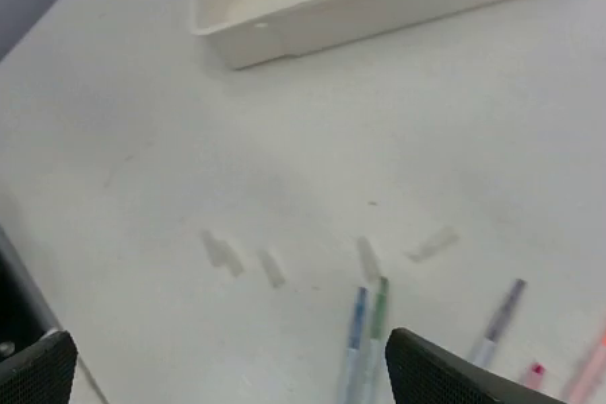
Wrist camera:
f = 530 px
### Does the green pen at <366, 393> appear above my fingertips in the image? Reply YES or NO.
NO

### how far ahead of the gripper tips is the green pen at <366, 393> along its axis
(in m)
About 0.080 metres

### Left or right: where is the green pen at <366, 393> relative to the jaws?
Right

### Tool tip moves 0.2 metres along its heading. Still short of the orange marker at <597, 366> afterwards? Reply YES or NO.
NO

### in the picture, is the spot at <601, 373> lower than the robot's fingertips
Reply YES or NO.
YES

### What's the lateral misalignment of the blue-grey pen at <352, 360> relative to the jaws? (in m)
0.081 metres right

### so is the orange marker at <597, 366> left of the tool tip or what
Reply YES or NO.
NO

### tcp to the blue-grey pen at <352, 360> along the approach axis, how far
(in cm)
About 10.2 centimetres

